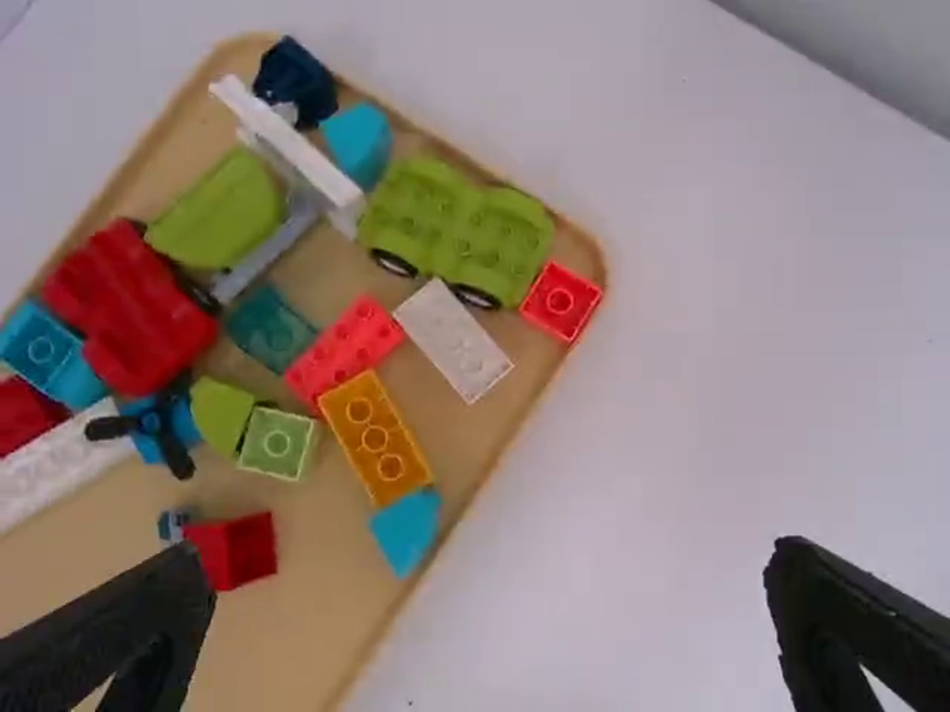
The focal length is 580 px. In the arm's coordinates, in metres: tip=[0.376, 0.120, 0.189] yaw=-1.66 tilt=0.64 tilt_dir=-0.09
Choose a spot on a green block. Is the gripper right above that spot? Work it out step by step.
Green block: at (278, 436)
Where the gripper would land: (489, 501)
Error right in the picture: about -0.105 m
Error up in the picture: about 0.034 m
Picture right, in the arm's axes = (cos(yaw), sin(yaw)) = (cos(-1.66), sin(-1.66)) = (-0.089, -0.996)
Picture up, in the arm's axes = (-sin(yaw), cos(yaw)) = (0.996, -0.089)
Move = error right * picture right + error up * picture up = -0.105 * (-0.089, -0.996) + 0.034 * (0.996, -0.089) = (0.043, 0.102) m
Goal = tip + move = (0.376, 0.120) + (0.043, 0.102) = (0.419, 0.222) m
Distance to move = sqrt(0.043^2 + 0.102^2) = 0.111 m
Lined up (within 0.02 m)? 0.111 >= 0.02, so no
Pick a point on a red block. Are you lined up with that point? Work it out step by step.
Red block: at (561, 300)
Where the gripper would land: (489, 501)
Error right in the picture: about 0.039 m
Error up in the picture: about 0.104 m
Picture right, in the arm's axes = (cos(yaw), sin(yaw)) = (cos(-1.66), sin(-1.66)) = (-0.089, -0.996)
Picture up, in the arm's axes = (-sin(yaw), cos(yaw)) = (0.996, -0.089)
Move = error right * picture right + error up * picture up = 0.039 * (-0.089, -0.996) + 0.104 * (0.996, -0.089) = (0.100, -0.048) m
Goal = tip + move = (0.376, 0.120) + (0.100, -0.048) = (0.476, 0.072) m
Distance to move = sqrt(0.100^2 + (-0.048)^2) = 0.111 m
Lined up (within 0.02 m)? 0.111 >= 0.02, so no
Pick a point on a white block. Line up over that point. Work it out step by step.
White block: at (434, 318)
Where the gripper would land: (489, 501)
Error right in the picture: about -0.029 m
Error up in the picture: about 0.097 m
Picture right, in the arm's axes = (cos(yaw), sin(yaw)) = (cos(-1.66), sin(-1.66)) = (-0.089, -0.996)
Picture up, in the arm's axes = (-sin(yaw), cos(yaw)) = (0.996, -0.089)
Move = error right * picture right + error up * picture up = -0.029 * (-0.089, -0.996) + 0.097 * (0.996, -0.089) = (0.099, 0.020) m
Goal = tip + move = (0.376, 0.120) + (0.099, 0.020) = (0.475, 0.140) m
Distance to move = sqrt(0.099^2 + 0.020^2) = 0.101 m
Lined up already (within 0.02 m)? 0.101 >= 0.02, so no
